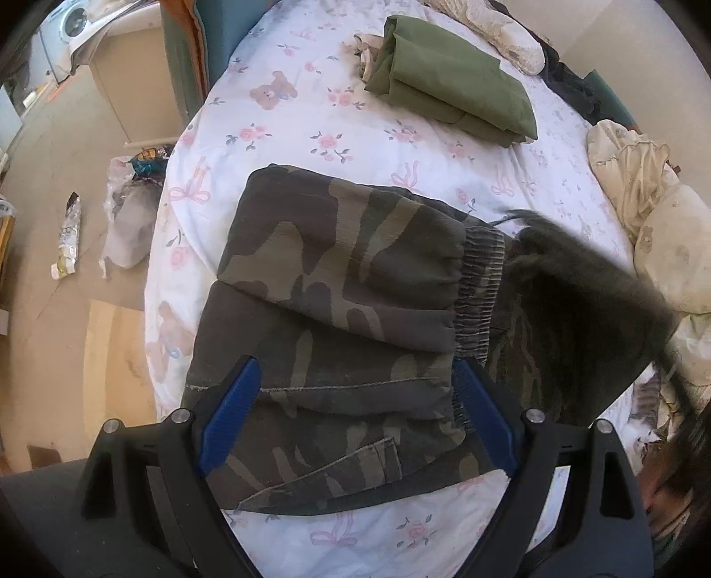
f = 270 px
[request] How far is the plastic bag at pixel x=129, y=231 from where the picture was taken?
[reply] 20.0in.
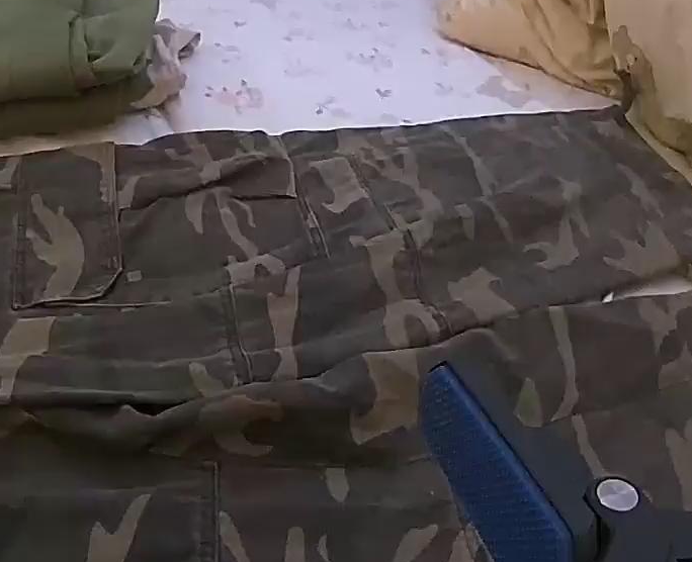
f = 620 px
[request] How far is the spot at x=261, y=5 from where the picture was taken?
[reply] 31.1in.
